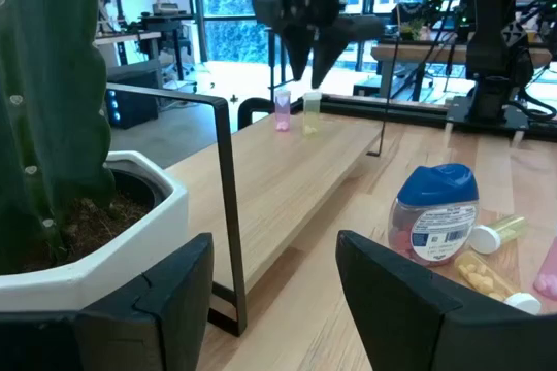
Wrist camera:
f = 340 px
Moving straight at a fixed speed, which of the ribbed cactus or the pink bottle at (553, 278) would take the camera fewer seconds to touch? Answer: the ribbed cactus
Moving your eyes upward from the bottom of the picture, which do you hit first: the pink bottle at (553, 278) or the ribbed cactus? Answer: the pink bottle
In top-left-origin pixel coordinates, would checking whether the y of the pink bottle at (553, 278) is below the y of the ribbed cactus numerically return true? Answer: no
Which of the ribbed cactus or the pink bottle at (553, 278) would a right-to-left scan of the image pass over first? Answer: the pink bottle
Rotate this picture by 180°. Which side is the ribbed cactus on relative to the pink bottle at (553, 278), left or right? Answer: right
If the true camera distance of the pink bottle at (553, 278) were mistakenly recorded as the distance of the ribbed cactus, would the recorded value for the ribbed cactus be too low or too high? Answer: too high
